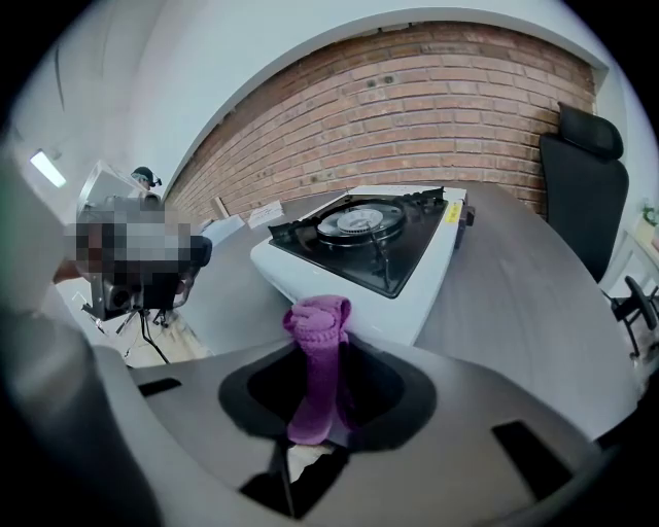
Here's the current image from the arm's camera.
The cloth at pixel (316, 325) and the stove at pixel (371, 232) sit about 0.126 meters from each other.
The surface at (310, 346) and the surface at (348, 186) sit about 0.795 meters from each other.
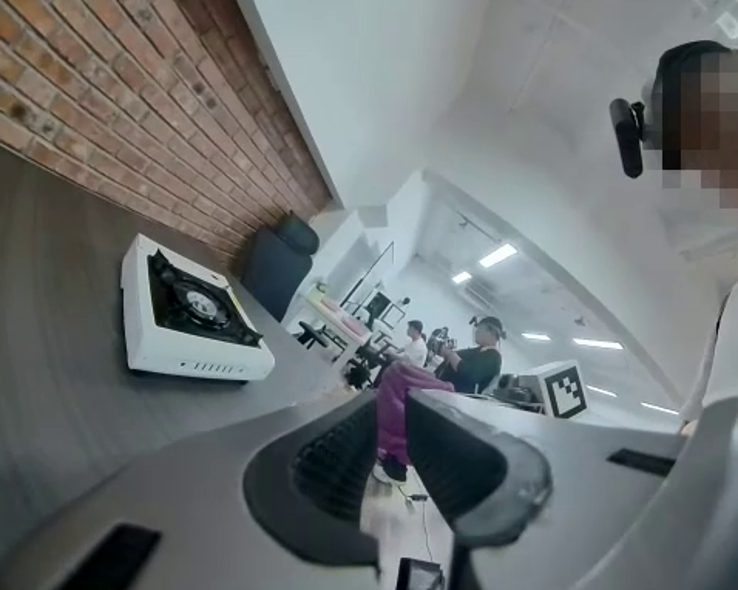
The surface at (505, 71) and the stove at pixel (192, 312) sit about 2.527 meters from each other.
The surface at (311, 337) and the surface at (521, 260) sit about 3.674 meters from each other.
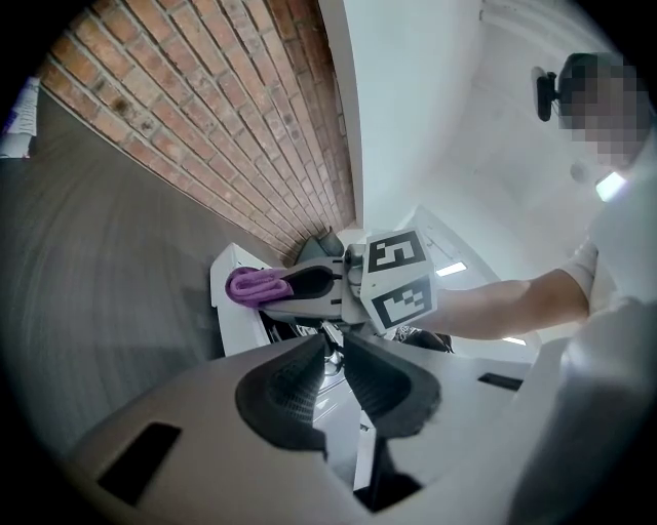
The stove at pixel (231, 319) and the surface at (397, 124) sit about 1.057 meters from each other.
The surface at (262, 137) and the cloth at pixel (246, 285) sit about 0.558 meters from each other.
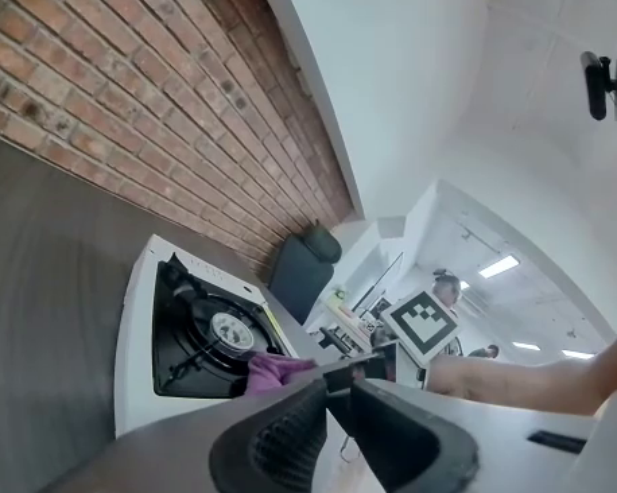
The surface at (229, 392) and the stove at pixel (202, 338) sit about 0.066 meters from each other.
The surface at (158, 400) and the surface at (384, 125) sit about 1.214 meters from each other.
